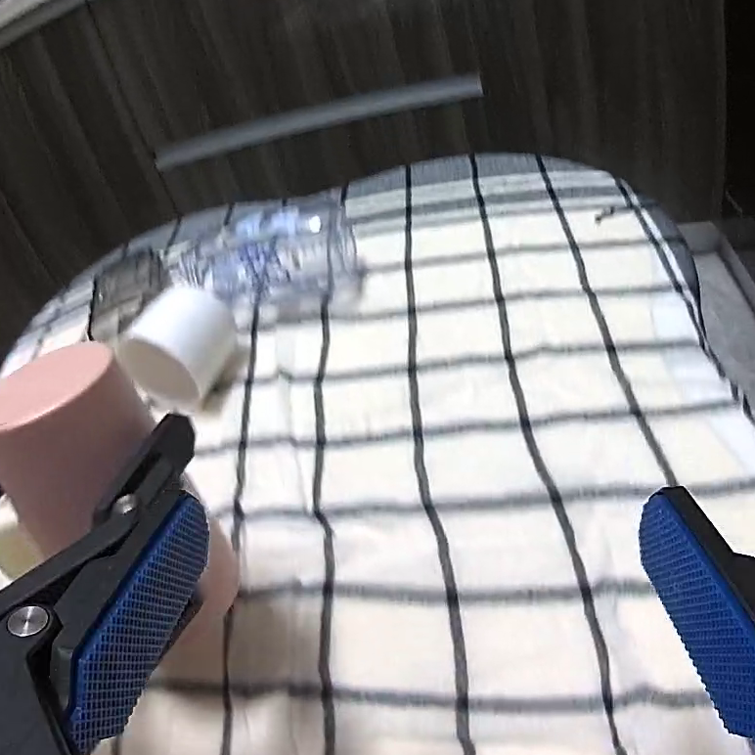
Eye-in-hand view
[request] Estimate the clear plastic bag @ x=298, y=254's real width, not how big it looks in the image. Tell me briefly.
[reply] 6.9 cm or so.
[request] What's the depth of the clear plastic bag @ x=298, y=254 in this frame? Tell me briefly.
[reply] 39.7 cm.
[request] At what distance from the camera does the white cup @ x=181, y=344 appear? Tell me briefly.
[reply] The white cup @ x=181, y=344 sits about 35.0 cm away.
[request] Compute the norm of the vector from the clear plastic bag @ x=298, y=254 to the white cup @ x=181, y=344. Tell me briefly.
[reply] Around 10.0 cm.
